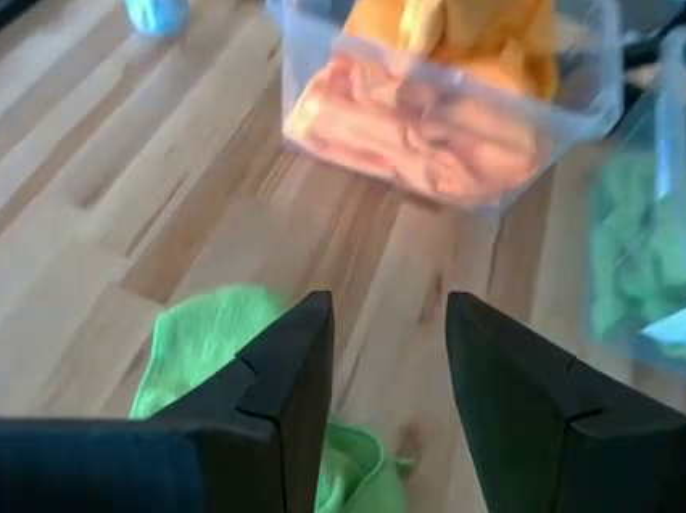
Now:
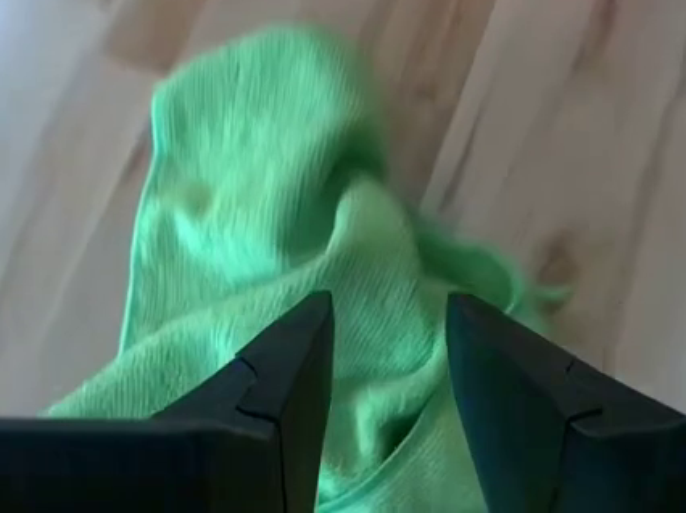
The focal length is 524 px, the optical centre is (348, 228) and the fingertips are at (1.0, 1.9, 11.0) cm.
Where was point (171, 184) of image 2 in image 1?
[162, 380]
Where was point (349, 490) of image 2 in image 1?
out of view
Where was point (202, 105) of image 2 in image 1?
[189, 328]
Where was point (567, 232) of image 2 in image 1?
[415, 422]
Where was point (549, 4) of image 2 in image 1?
[405, 281]
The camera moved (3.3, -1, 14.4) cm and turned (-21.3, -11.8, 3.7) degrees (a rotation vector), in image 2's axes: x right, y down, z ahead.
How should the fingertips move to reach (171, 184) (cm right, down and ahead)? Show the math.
In image 1: (162, 380)
Lens distortion: small
With the camera's turn undone = (162, 380) rotated by (21.3, 11.8, -3.7) degrees = (285, 185)
Parallax in x = 285 − 171 = 114 px
Pixels from centre = 285 − 348 = -63 px
Depth = (focal length × move right − pixels from centre × move ahead) ÷ parallax = (524 × 3.3 − (-63) × 14.4) ÷ 114 = (1729.2 − (-907.2)) ÷ 114 = 2636.4 ÷ 114 = 23.1 cm
Right of the camera = (x − centre x) × depth ÷ focal length = (171 − 348) × 23.1 ÷ 524 = -7.8 cm
Down from the camera = (y − centre y) × depth ÷ focal length = (184 − 228) × 23.1 ÷ 524 = -1.9 cm
Offset = (right, down, depth) − fingertips = (-7.8, -1.9, 23.1) − (1.0, 1.9, 11.0) = (-8.8, -3.8, 12.1) cm
Between the fingers? no
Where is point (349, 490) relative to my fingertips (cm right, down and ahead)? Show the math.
In image 1: out of view, so can't triangulate
Depth ≈ 17.9 cm
Right of the camera = (x − centre x) × depth ÷ focal length = (349 − 348) × 17.9 ÷ 524 = 0.0 cm
Down from the camera = (y − centre y) × depth ÷ focal length = (490 − 228) × 17.9 ÷ 524 = 8.9 cm
Offset = (right, down, depth) − fingertips = (0.0, 8.9, 17.9) − (1.0, 1.9, 11.0) = (-1.0, 7.0, 6.9) cm
Between the fingers? no
